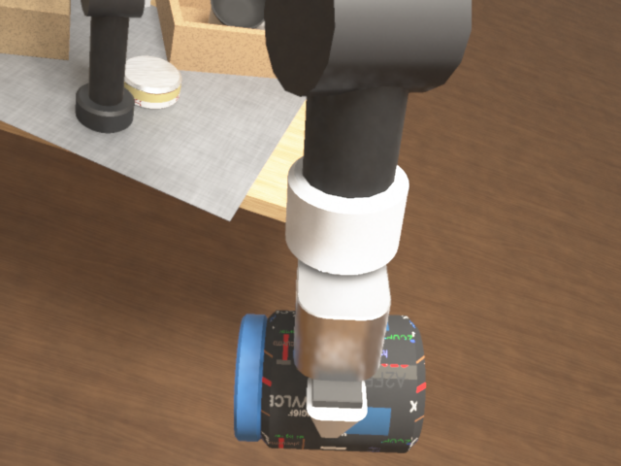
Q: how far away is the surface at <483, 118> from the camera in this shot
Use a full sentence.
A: Measured from the camera, the surface at <483, 118> is 241.1 centimetres away.
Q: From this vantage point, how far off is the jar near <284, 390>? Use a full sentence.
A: The jar near <284, 390> lies at roughly 33.7 centimetres from the camera.
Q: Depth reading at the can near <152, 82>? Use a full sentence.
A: The distance from the camera to the can near <152, 82> is 85.8 centimetres.
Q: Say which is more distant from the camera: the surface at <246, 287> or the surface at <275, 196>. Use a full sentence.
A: Between the surface at <246, 287> and the surface at <275, 196>, the more distant from the lens is the surface at <246, 287>.
